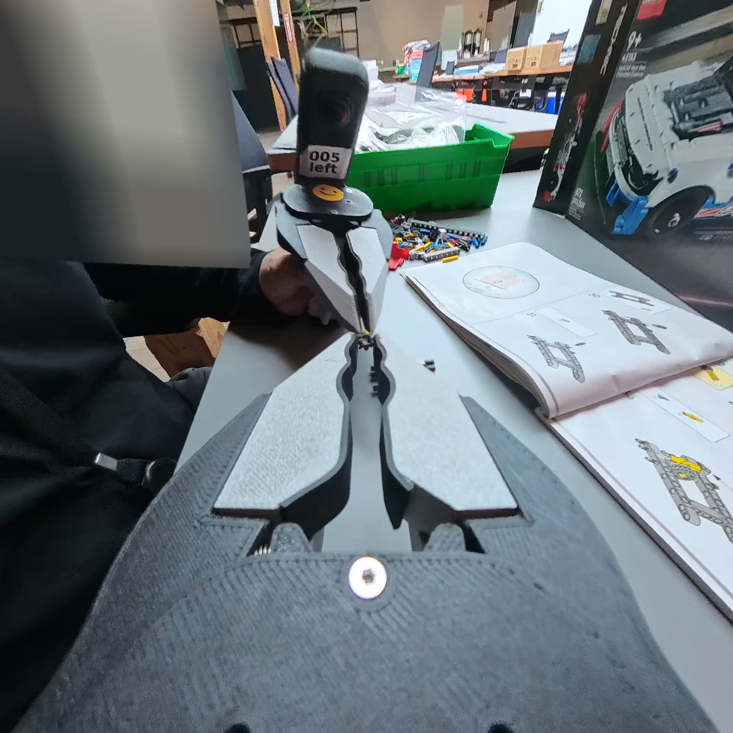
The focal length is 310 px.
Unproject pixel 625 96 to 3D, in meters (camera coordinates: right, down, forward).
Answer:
(0.312, -0.325, 0.370)

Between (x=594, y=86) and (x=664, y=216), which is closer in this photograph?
(x=664, y=216)

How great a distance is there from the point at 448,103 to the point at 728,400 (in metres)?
0.710

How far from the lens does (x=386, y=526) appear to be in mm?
181

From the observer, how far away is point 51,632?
17.6 cm

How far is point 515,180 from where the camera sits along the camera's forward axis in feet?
2.218

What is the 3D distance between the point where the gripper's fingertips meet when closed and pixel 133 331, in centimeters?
39.4

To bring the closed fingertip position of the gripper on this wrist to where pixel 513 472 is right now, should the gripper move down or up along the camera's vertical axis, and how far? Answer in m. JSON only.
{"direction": "down", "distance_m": 0.039}

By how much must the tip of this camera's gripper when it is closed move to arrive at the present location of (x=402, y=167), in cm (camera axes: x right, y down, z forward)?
(6.0, -31.9, 36.0)

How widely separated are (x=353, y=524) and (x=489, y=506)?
0.140 meters

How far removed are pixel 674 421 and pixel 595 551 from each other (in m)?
0.232

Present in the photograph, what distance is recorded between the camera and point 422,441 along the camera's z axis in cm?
8.0

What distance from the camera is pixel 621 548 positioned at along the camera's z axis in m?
0.166

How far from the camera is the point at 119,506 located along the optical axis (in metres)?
0.216

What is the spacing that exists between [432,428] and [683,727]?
0.058m

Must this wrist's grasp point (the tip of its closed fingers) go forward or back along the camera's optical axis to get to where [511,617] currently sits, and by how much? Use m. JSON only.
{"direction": "back", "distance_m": 0.107}

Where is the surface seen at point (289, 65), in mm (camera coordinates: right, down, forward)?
(-1221, -4808, 4905)

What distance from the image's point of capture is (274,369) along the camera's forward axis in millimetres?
289

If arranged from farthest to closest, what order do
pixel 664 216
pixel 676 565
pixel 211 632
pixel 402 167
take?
pixel 402 167 → pixel 664 216 → pixel 676 565 → pixel 211 632

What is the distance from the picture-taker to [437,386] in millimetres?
101

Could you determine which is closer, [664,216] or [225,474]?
[225,474]

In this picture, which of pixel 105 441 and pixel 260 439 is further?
pixel 105 441

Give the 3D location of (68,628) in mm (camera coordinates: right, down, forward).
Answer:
(-178, 156, 183)

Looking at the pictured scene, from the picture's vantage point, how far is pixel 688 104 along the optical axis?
30.2 centimetres

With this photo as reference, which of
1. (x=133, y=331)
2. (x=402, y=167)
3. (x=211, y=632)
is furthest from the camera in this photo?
(x=402, y=167)

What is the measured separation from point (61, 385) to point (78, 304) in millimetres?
69

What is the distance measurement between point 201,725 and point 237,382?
0.866 ft
